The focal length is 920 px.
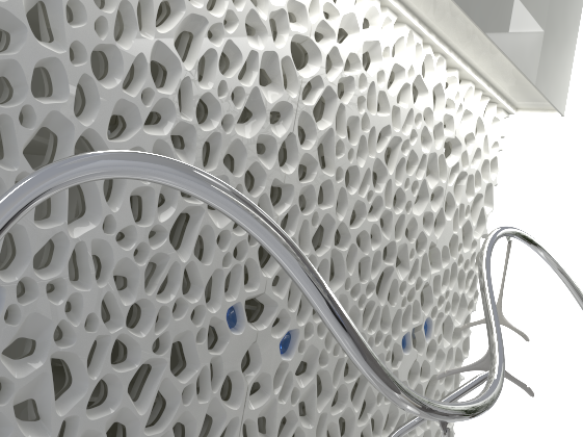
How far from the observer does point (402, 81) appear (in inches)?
216

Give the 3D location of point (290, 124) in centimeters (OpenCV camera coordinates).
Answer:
(-1, -45, 445)

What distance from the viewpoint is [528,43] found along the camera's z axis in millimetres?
6061

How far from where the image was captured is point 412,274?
235 inches

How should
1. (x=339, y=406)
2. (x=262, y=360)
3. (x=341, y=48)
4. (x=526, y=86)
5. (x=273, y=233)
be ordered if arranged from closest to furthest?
(x=273, y=233)
(x=262, y=360)
(x=341, y=48)
(x=339, y=406)
(x=526, y=86)

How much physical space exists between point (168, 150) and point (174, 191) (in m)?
0.18

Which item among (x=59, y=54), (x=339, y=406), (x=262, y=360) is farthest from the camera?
(x=339, y=406)

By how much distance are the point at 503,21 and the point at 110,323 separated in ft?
10.7

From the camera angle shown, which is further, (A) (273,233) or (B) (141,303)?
(B) (141,303)

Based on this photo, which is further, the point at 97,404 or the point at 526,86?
the point at 526,86

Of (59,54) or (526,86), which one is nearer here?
(59,54)

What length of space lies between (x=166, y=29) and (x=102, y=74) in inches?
13.8

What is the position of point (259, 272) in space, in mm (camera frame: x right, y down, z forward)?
(-152, 253, 4342)

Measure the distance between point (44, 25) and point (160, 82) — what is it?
647 mm

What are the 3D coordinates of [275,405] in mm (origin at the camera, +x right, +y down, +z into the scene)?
(-78, 941, 4611)

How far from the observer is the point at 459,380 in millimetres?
6872

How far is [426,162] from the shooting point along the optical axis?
5899 mm

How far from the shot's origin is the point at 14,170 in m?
2.99

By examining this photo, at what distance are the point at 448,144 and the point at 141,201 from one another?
318 centimetres

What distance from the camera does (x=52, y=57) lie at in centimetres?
310

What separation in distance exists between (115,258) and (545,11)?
12.9ft

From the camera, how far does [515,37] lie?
5848 millimetres

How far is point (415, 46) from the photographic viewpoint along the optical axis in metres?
5.57
